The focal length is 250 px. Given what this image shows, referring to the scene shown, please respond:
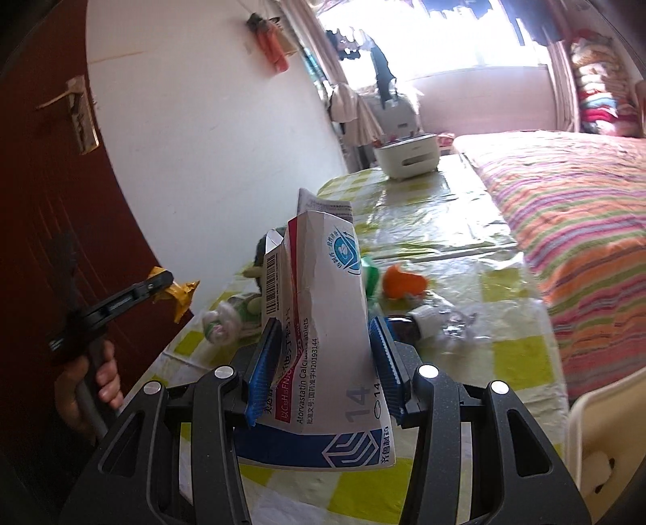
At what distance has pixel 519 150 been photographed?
64.1cm

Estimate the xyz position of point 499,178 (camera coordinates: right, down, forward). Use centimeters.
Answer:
(47.0, -23.3, 51.9)

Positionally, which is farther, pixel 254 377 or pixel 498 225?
pixel 498 225

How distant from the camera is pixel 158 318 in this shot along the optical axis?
40.0 centimetres

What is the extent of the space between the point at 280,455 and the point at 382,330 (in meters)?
0.071

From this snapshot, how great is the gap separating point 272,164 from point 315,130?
1.803 ft

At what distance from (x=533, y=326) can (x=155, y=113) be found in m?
0.920

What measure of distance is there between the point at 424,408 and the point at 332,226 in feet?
0.305

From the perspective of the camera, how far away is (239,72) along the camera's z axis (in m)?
0.784

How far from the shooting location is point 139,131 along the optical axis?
46.3 centimetres

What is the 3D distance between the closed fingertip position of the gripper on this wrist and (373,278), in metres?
0.122

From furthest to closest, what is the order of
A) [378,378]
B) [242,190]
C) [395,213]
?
[242,190] → [395,213] → [378,378]

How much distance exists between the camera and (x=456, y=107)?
6.142 ft

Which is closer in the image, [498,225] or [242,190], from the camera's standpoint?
[498,225]

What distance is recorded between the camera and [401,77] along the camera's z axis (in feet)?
6.223

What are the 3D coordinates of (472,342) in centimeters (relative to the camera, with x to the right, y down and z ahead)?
(13.7, 7.3, 19.4)

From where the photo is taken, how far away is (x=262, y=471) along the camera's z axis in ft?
0.488

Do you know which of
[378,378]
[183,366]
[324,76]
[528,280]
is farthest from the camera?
[324,76]

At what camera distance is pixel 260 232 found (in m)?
0.894

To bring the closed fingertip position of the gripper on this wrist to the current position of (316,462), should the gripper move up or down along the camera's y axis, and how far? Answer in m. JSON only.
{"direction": "down", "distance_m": 0.044}

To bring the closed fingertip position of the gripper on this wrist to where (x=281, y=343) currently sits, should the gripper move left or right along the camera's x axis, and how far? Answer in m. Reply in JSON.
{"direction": "left", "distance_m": 0.021}

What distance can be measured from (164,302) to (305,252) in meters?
0.436

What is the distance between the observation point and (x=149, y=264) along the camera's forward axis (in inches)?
15.32

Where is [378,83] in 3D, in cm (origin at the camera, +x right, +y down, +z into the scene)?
(40.9, -138.8, 150.8)

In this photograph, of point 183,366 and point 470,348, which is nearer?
point 470,348

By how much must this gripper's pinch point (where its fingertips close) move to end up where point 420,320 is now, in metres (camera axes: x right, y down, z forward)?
(0.083, 0.013, 0.078)

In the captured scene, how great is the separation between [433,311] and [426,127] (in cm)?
257.8
